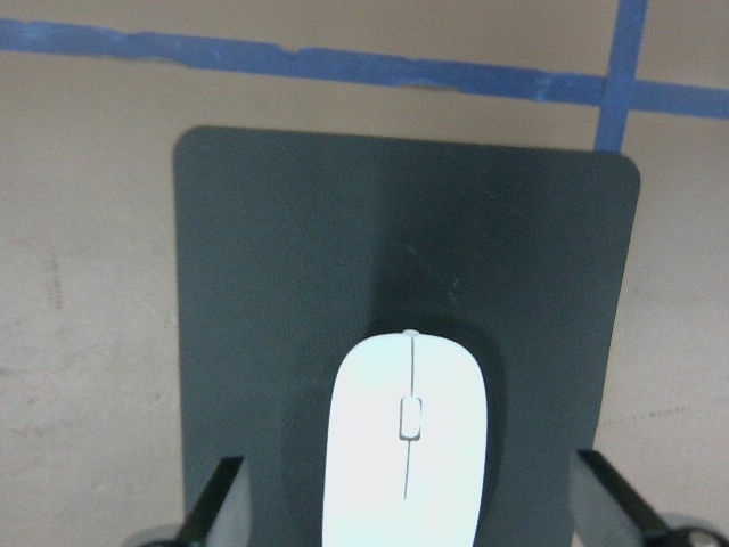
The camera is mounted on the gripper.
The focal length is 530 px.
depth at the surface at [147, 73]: 173 mm
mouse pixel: [407, 439]
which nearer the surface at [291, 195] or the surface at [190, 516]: the surface at [190, 516]
